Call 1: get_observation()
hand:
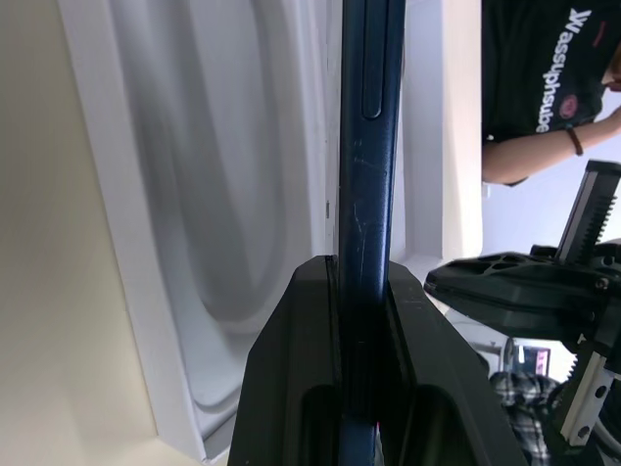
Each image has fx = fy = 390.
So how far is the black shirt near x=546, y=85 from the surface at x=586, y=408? roughly 87.6cm
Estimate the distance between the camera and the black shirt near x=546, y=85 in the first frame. About 83.2cm from the camera.
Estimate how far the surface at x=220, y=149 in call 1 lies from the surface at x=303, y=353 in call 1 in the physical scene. It's about 8.3cm.
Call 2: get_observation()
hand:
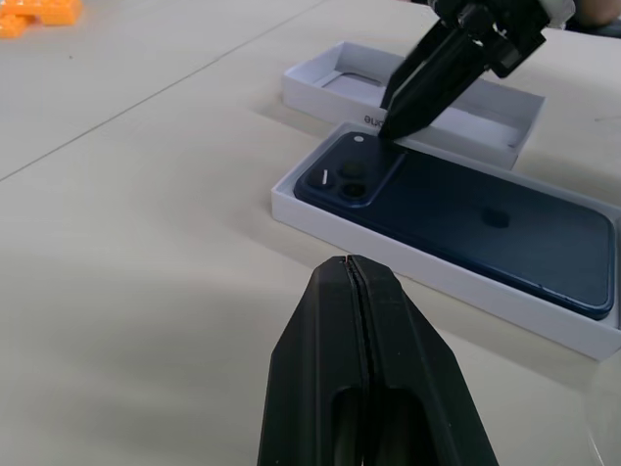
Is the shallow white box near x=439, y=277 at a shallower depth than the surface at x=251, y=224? yes
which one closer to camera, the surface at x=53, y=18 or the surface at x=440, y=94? The nearer one is the surface at x=440, y=94.
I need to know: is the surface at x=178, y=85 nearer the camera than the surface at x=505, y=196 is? no
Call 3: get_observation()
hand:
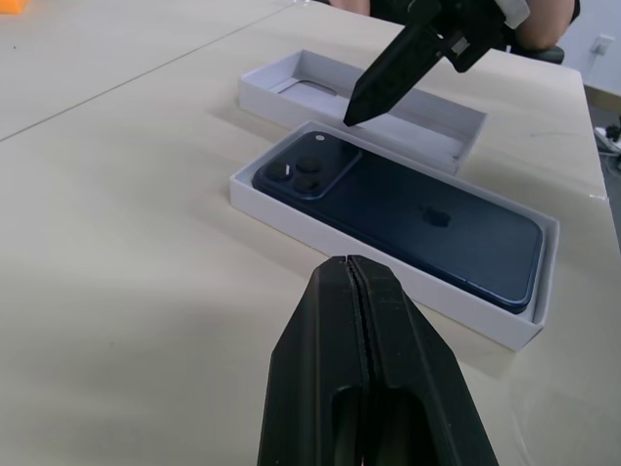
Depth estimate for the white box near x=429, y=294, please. It's roughly 18.4cm from the lens.
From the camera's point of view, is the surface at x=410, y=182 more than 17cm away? yes
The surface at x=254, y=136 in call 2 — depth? The depth is 25.6cm.
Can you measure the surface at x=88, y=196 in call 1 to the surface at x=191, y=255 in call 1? About 3.5cm.
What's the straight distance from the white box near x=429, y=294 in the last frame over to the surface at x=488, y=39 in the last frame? Roughly 14.6cm in a straight line.
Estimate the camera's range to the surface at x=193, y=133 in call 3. Its depth is about 25.9cm.
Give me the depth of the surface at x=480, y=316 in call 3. Roughly 17.7cm.
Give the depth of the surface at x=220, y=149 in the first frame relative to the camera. Looks like 12.5cm.
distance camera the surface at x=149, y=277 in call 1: Estimated at 10.8cm.
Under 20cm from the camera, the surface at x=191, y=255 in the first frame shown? yes
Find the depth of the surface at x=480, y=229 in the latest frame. It's about 20.9cm away.
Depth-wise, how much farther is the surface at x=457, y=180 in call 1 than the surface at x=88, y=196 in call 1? 27.0cm more distance.
